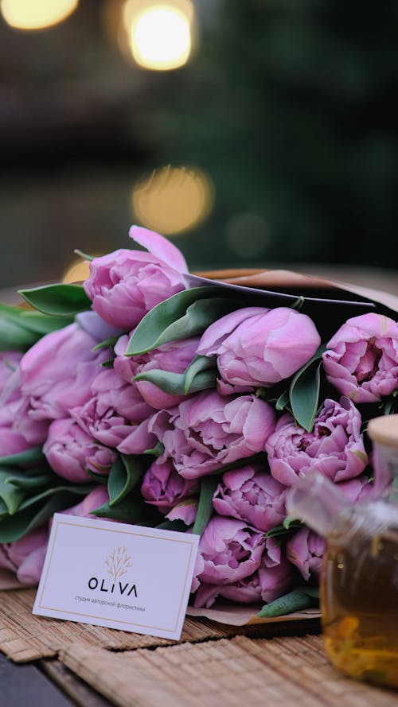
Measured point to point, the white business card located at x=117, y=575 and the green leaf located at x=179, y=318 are 6.2 inches apart.
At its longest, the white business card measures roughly 3.5 inches.
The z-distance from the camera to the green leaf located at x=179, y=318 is 29.7 inches.
